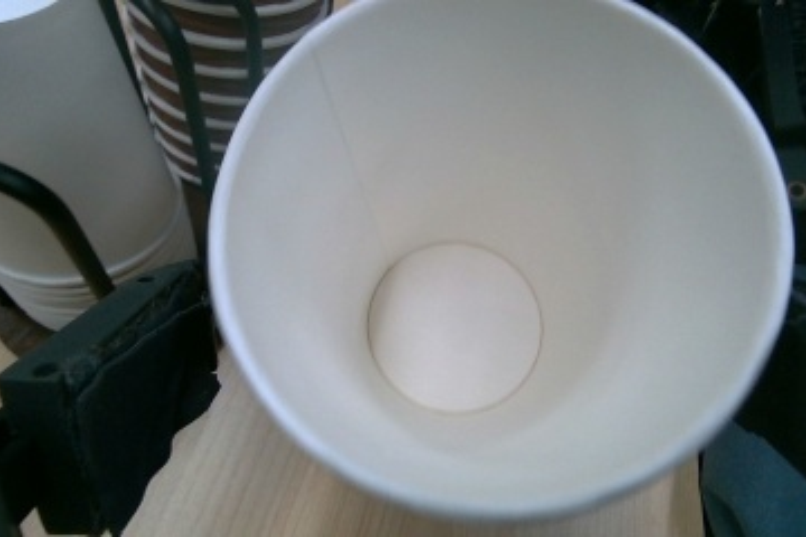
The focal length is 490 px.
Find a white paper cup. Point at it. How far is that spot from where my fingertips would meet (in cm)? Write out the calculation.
Where the fingertips would meet: pixel (446, 296), depth ≈ 11.2 cm
White paper cup: pixel (424, 151), depth ≈ 12.3 cm
Ahead = object depth - fingertip depth = 12.3 - 11.2 = 1.1 cm
Right of the fingertips ≈ -0.5 cm
Down from the fingertips ≈ -3.6 cm
Total distance = sqrt(ahead^2 + right^2 + down^2) = sqrt(1.1^2 + (-0.5)^2 + (-3.6)^2) = 3.8 cm
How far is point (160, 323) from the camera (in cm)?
7.4
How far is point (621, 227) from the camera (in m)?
0.109
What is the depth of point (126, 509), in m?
0.067
